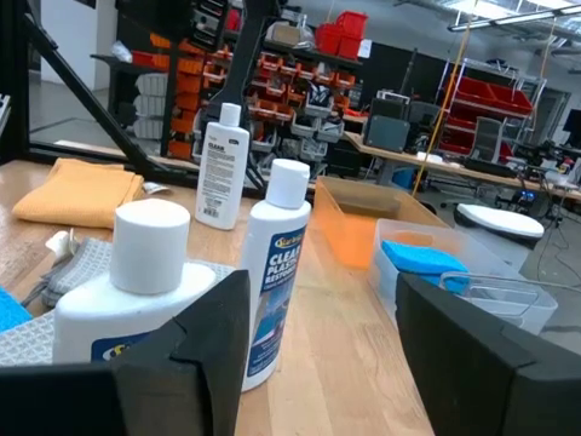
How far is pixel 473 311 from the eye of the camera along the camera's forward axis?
7.9 cm

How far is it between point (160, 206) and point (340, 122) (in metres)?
2.339

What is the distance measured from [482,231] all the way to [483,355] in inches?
86.12

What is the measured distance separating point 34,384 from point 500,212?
8.027ft

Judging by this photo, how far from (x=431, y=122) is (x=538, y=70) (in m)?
3.070

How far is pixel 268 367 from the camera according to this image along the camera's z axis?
12.19 inches

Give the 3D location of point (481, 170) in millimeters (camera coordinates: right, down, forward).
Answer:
(1201, -301, 2466)

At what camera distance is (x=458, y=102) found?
144.77 inches

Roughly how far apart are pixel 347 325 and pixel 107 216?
0.327 metres

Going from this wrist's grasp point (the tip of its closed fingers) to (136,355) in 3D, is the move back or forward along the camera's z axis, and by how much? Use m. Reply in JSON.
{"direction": "back", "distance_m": 0.049}

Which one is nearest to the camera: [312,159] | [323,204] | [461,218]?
[323,204]

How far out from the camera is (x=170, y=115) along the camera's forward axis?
2629 mm

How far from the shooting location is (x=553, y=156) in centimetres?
284.6

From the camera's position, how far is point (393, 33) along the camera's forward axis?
175.19 inches

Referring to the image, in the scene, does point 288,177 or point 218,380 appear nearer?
point 218,380

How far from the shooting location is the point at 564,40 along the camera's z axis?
14.772 feet

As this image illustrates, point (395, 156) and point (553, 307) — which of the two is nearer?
point (553, 307)

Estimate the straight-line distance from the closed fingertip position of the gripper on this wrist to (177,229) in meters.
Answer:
0.062

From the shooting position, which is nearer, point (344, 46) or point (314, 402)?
point (314, 402)

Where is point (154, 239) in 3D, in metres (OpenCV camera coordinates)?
(-0.048, 0.007, 0.136)

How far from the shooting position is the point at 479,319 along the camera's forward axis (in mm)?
75

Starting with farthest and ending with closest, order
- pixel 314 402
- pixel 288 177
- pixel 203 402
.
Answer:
pixel 314 402 > pixel 288 177 > pixel 203 402

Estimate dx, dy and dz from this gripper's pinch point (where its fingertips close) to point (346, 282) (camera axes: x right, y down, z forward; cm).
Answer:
(6.3, 6.5, 40.3)

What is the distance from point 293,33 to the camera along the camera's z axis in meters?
2.265

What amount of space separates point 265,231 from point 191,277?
99 millimetres

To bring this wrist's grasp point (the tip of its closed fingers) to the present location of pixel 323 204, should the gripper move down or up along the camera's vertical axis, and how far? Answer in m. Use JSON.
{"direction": "up", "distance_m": 0.044}

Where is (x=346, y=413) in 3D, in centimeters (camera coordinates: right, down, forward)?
(4.4, 15.3, 30.3)
